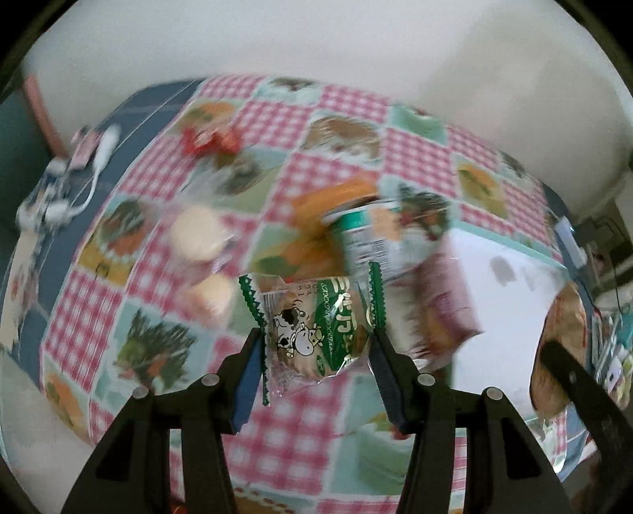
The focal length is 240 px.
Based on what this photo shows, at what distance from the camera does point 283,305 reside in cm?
10.8

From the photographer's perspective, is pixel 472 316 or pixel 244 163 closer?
pixel 472 316

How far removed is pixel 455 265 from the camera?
0.593 ft

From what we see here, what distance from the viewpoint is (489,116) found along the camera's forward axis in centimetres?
33.3

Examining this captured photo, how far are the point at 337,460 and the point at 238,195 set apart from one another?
0.29 metres

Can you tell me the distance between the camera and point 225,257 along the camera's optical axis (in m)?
0.23

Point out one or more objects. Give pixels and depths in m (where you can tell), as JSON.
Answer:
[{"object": "homely checked tablecloth", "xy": [344, 107], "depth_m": 0.348}, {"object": "white charger cable", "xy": [101, 158]}, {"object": "plain pale wall", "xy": [317, 48]}]

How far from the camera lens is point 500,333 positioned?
22.3 cm

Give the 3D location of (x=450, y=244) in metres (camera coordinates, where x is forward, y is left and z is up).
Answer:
(0.191, -0.119, 0.024)

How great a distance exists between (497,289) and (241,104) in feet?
1.61

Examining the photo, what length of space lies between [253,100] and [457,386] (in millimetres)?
514

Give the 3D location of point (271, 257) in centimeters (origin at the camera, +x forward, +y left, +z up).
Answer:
(23.7, 4.3, 1.4)

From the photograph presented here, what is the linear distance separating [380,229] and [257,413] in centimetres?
18.3

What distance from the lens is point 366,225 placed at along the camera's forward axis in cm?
18.1

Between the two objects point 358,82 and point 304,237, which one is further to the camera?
point 358,82

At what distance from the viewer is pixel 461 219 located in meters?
0.29

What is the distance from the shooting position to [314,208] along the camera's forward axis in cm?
21.9

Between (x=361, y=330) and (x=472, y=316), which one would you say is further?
(x=472, y=316)
